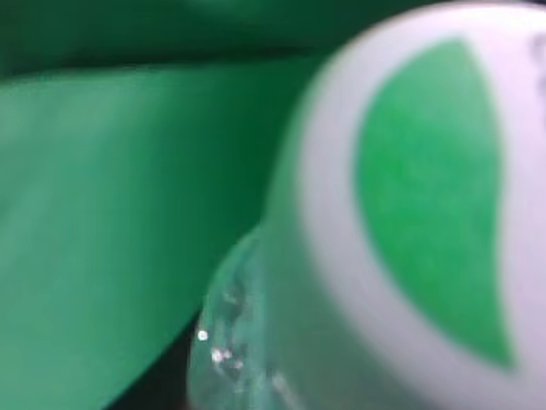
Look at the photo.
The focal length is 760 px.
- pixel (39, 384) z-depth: 419 millimetres.
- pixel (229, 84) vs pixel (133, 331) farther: Pixel (229, 84).
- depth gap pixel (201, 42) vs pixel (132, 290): 128 millimetres.
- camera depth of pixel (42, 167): 539 millimetres.
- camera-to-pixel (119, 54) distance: 590 millimetres.
